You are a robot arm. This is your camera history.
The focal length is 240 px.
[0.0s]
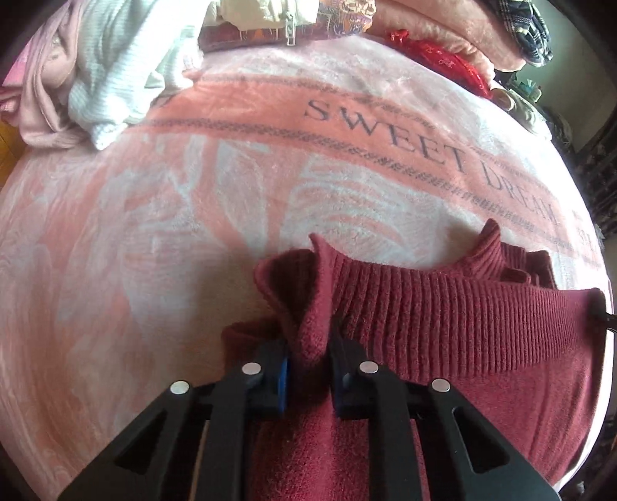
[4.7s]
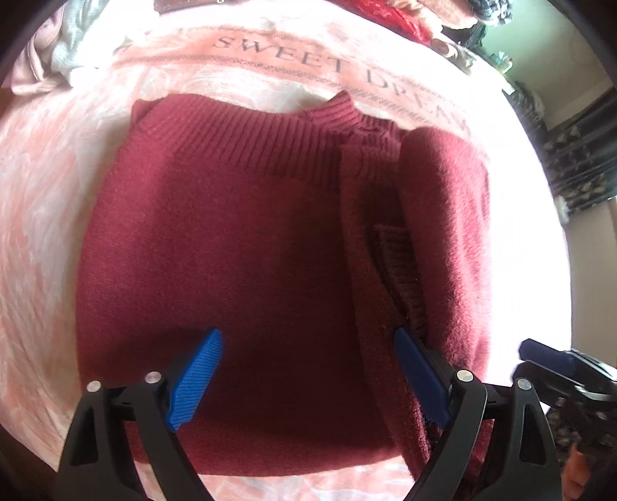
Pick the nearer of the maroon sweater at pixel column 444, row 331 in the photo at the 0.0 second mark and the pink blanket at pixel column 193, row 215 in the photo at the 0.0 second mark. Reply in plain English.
It looks like the maroon sweater is nearer.
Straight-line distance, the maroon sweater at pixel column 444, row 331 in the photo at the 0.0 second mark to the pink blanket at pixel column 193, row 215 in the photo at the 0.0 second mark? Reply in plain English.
Best guess: 18.0 cm.
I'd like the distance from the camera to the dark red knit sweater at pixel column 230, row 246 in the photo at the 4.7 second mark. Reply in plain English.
It's 13.0 cm away.
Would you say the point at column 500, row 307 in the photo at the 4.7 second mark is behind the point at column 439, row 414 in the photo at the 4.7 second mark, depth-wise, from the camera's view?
Yes.
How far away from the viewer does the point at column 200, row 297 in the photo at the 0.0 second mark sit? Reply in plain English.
The camera is 13.0 cm from the point at column 200, row 297 in the photo at the 0.0 second mark.
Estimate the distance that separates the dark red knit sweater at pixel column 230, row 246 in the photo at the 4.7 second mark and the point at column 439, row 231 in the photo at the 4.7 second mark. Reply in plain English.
approx 11.4 cm
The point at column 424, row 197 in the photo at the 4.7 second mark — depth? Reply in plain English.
Roughly 11.5 cm.
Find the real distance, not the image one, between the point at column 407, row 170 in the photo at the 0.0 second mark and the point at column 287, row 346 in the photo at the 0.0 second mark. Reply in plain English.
Estimated: 17.8 cm.
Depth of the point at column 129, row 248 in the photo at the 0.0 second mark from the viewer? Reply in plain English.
Roughly 13.6 cm from the viewpoint.
